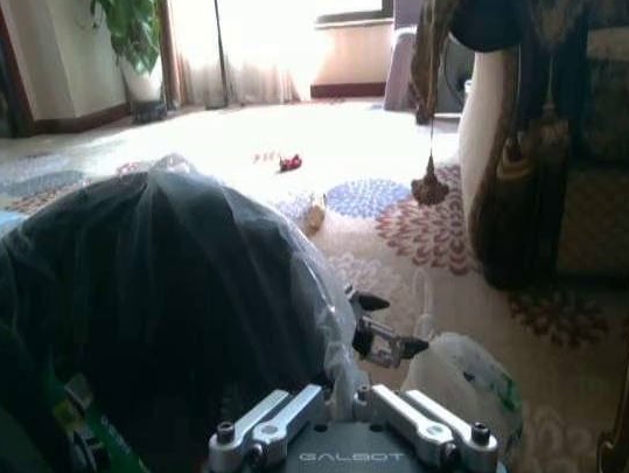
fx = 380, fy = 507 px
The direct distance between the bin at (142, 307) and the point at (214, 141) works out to 2.45 metres.
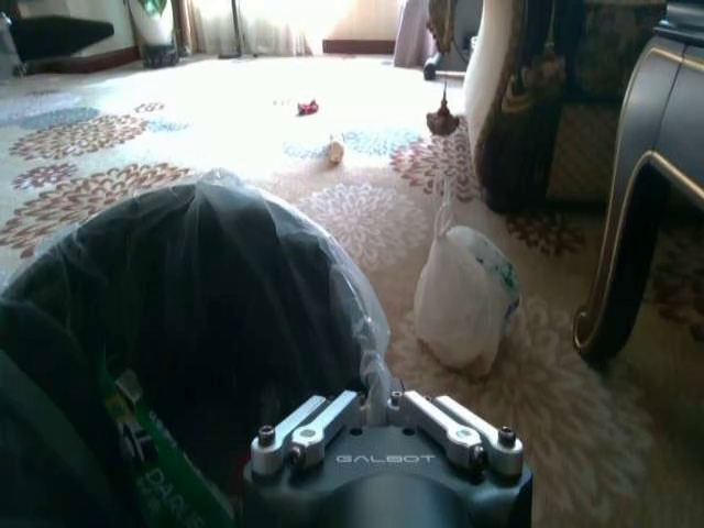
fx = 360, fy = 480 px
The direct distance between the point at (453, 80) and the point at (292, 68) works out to 1.29 metres.
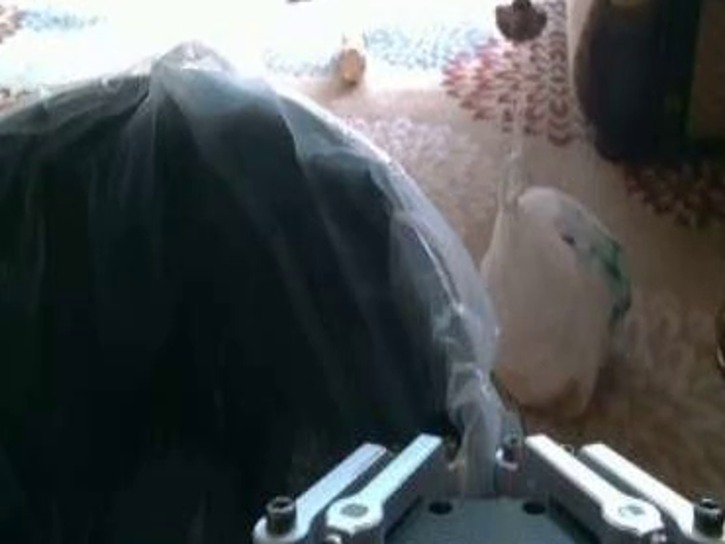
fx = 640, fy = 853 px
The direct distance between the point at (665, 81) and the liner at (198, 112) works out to 1.09 metres.
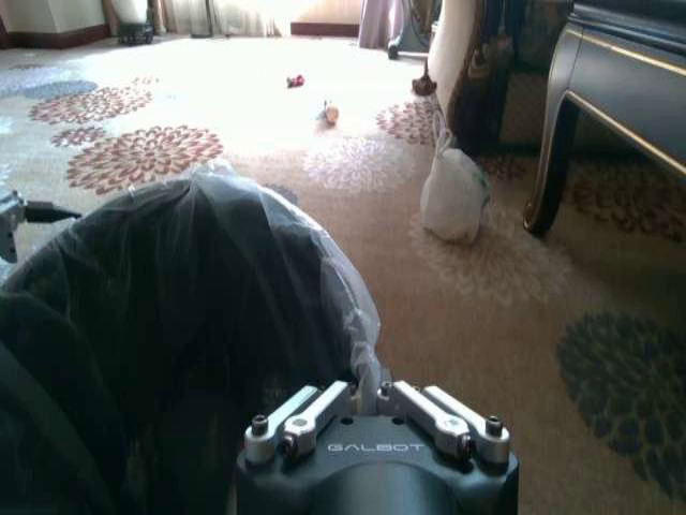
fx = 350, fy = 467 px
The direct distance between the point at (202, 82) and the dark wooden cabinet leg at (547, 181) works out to 2.07 metres.
